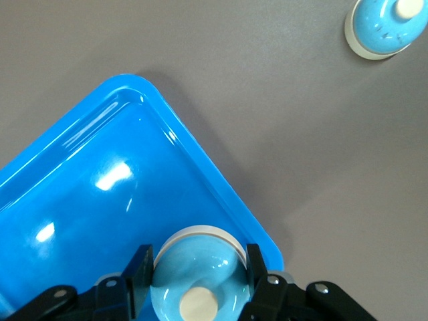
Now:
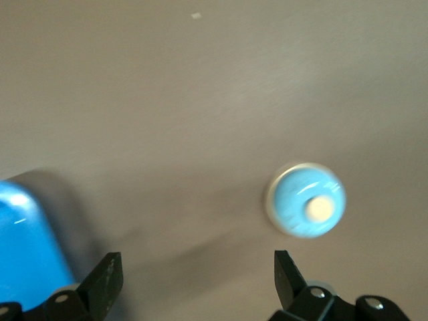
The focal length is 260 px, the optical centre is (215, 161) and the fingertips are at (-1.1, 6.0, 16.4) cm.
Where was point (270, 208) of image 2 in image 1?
[353, 39]
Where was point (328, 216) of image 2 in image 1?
[419, 8]
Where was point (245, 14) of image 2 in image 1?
out of view
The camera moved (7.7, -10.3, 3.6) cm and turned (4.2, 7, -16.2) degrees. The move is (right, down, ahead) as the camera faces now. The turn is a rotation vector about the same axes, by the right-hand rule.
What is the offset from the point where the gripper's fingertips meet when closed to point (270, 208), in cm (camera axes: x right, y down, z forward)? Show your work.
Match in image 1: (353, 39)
Lens distortion: small
Without the rotation = (353, 39) rotated by (-4.2, -7, 16.2) degrees = (335, 103)
Shift in y = 103 - 208 = -105 px
Pixels from centre = 103 - 161 = -58 px
Depth = (focal length · move down - pixels from centre · move ahead) / shift = (260 · (-10.3) - (-58) · 3.6) / (-105) = (-2678 - (-208.8)) / (-105) = -2469.2 / (-105) = 23.5 cm
Right of the camera = (x - centre x) · depth / focal length = (270 - 215) · 23.5 / 260 = 5.0 cm
Down from the camera = (y - centre y) · depth / focal length = (208 - 161) · 23.5 / 260 = 4.2 cm
Offset = (right, down, depth) - fingertips = (5.0, 4.2, 23.5) - (-1.1, 6.0, 16.4) = (6.1, -1.8, 7.1) cm
Between the fingers? no
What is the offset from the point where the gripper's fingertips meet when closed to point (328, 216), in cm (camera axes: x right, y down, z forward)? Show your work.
Match in image 1: (419, 8)
Lens distortion: small
Without the rotation = (419, 8) rotated by (-4.2, -7, 16.2) degrees = (394, 95)
Shift in y = 95 - 216 = -121 px
Pixels from centre = 95 - 161 = -66 px
Depth = (focal length · move down - pixels from centre · move ahead) / shift = (260 · (-10.3) - (-66) · 3.6) / (-121) = (-2678 - (-237.6)) / (-121) = -2440.4 / (-121) = 20.2 cm
Right of the camera = (x - centre x) · depth / focal length = (328 - 215) · 20.2 / 260 = 8.8 cm
Down from the camera = (y - centre y) · depth / focal length = (216 - 161) · 20.2 / 260 = 4.3 cm
Offset = (right, down, depth) - fingertips = (8.8, 4.3, 20.2) - (-1.1, 6.0, 16.4) = (9.9, -1.7, 3.8) cm
Between the fingers? no
